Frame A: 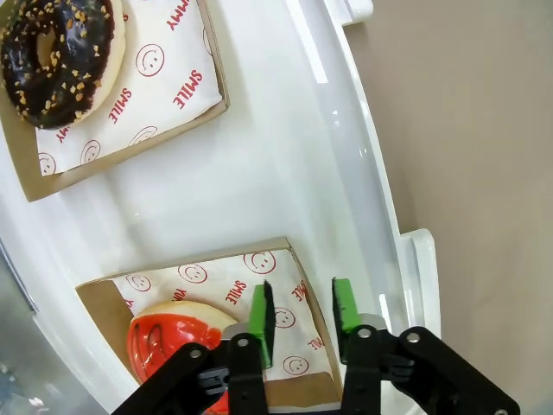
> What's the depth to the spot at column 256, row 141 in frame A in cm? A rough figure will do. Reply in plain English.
Roughly 15 cm.
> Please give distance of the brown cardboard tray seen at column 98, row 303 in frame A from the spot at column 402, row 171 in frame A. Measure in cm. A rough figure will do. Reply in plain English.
About 20 cm apart.
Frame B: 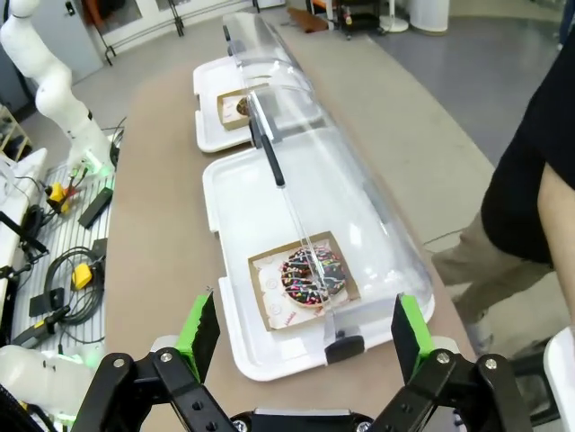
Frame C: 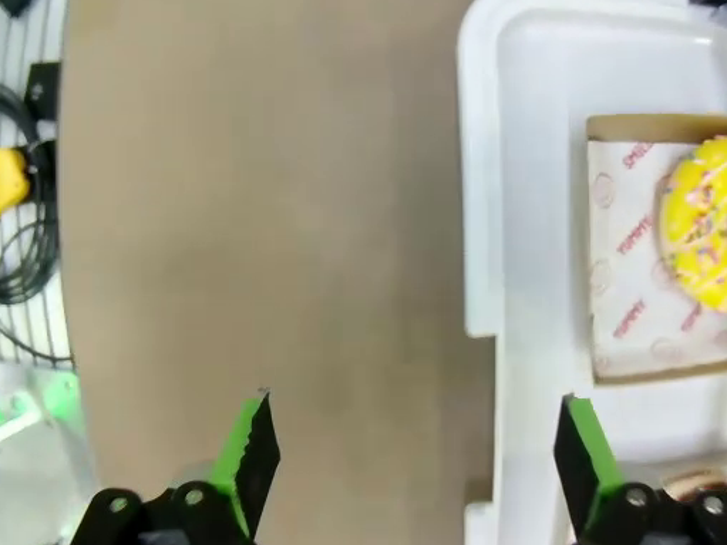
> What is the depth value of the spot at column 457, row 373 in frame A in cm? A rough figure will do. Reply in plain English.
About 7 cm from the camera.
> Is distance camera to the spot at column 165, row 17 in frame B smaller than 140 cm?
nope
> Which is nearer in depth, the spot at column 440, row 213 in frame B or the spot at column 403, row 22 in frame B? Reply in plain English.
It's the spot at column 440, row 213 in frame B.
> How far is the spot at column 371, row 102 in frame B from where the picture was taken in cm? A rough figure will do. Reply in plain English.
Approximately 213 cm.
